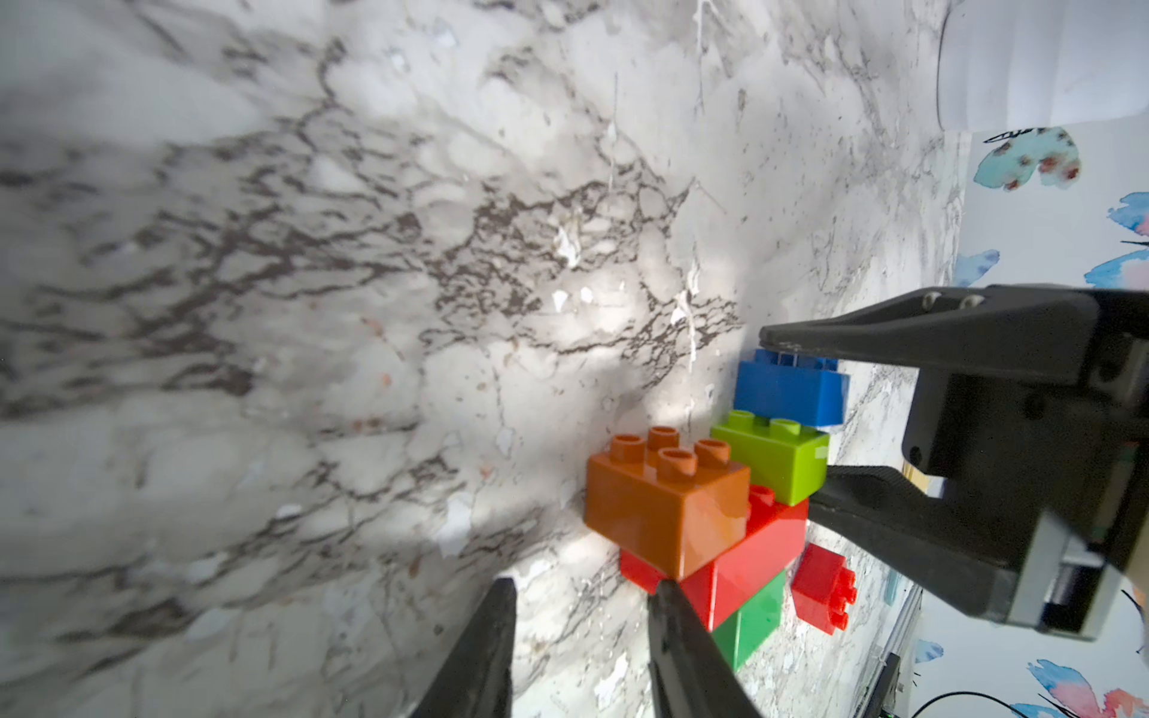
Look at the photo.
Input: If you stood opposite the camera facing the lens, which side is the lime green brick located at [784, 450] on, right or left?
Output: Left
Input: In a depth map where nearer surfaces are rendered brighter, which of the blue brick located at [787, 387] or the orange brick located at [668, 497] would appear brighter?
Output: The orange brick
